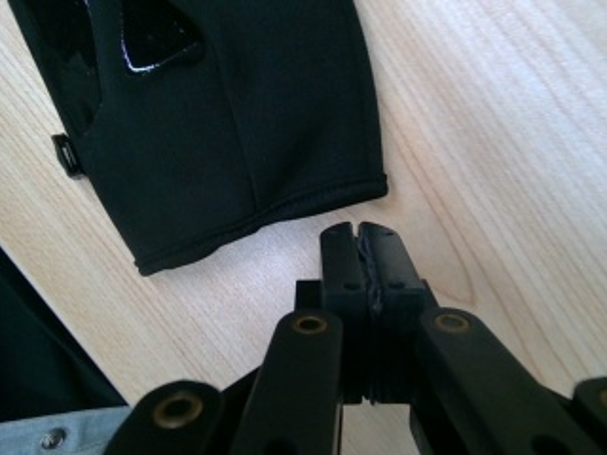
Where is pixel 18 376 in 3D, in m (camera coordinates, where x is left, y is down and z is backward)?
(0.137, 0.071, -0.203)

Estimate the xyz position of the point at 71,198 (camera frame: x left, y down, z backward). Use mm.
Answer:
(79, -10, -144)

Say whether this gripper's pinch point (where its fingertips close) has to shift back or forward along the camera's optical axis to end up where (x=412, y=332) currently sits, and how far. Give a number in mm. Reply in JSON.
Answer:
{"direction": "back", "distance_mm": 35}

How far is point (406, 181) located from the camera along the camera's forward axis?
126 mm

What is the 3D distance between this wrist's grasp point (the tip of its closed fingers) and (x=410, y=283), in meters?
0.034

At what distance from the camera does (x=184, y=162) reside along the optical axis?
12.9 cm

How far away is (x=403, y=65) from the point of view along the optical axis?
0.121 metres

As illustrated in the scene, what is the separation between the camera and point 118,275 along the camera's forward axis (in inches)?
5.70

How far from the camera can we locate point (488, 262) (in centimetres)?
12.5

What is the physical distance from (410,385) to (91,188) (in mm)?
120

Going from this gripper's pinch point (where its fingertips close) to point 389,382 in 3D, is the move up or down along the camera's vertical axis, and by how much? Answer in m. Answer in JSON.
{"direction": "down", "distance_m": 0.024}

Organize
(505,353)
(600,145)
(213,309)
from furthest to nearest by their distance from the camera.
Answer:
1. (213,309)
2. (600,145)
3. (505,353)

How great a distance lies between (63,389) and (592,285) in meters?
0.233

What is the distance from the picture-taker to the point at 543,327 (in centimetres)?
12.5

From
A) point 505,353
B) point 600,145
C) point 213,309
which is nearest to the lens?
point 505,353

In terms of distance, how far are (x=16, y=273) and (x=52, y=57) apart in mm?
91

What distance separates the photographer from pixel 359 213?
5.10 inches

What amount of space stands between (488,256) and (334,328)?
7.7 centimetres

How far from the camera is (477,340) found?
0.213 feet

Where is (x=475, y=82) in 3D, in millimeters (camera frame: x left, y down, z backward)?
(-51, -43, -119)

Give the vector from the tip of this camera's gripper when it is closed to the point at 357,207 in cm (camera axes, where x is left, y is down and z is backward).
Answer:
(-0.3, -1.3, -1.7)

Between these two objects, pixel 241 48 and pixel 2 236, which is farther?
pixel 2 236

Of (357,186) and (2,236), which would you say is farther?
(2,236)

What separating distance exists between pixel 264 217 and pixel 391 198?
0.040 metres

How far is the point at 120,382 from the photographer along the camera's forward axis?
0.492ft

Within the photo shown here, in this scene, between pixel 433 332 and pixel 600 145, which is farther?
pixel 600 145
